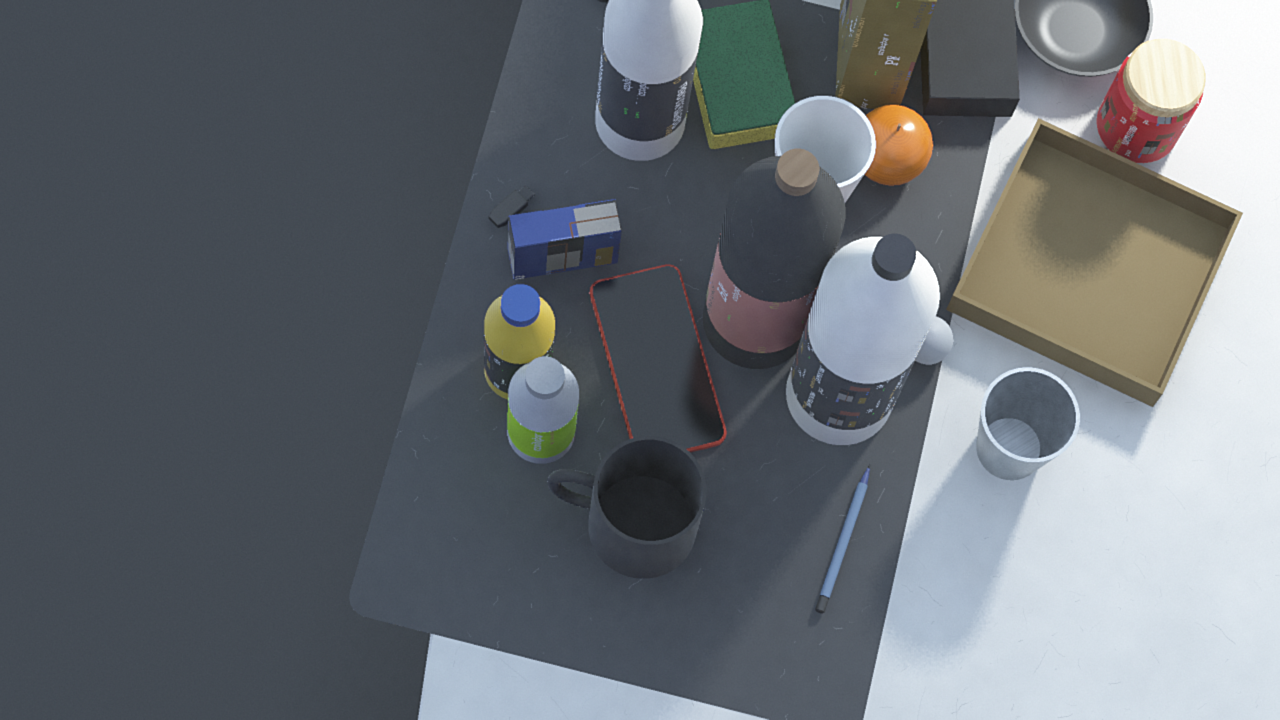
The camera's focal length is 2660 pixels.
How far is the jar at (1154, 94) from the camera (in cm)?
232.7
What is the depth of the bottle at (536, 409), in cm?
204.3
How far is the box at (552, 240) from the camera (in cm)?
212.3
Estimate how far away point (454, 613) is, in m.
2.089
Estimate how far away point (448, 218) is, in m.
2.924
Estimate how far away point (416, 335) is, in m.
2.877
